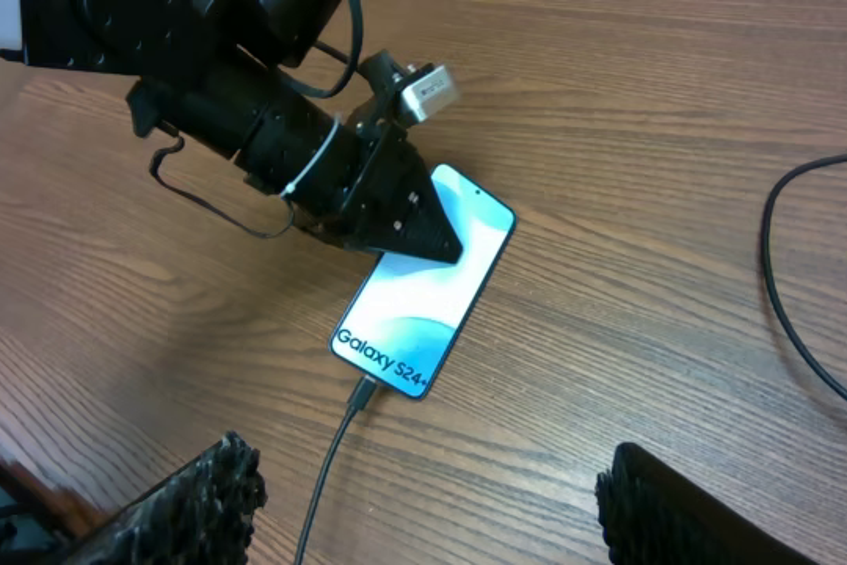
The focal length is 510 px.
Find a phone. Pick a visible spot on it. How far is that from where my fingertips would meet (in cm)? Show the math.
Where the fingertips would meet: at (438, 467), depth ≈ 9.5 cm
Phone: at (414, 300), depth ≈ 36.0 cm
Ahead = object depth − fingertip depth = 36.0 − 9.5 = 26.5 cm
Right of the fingertips ≈ -1.7 cm
Down from the fingertips ≈ -2.1 cm
Distance = √(ahead² + right² + down²) = √(26.5² + (-1.7)² + (-2.1)²) = 26.6 cm
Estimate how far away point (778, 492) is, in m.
0.275
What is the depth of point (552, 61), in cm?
45.2
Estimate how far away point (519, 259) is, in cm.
37.6
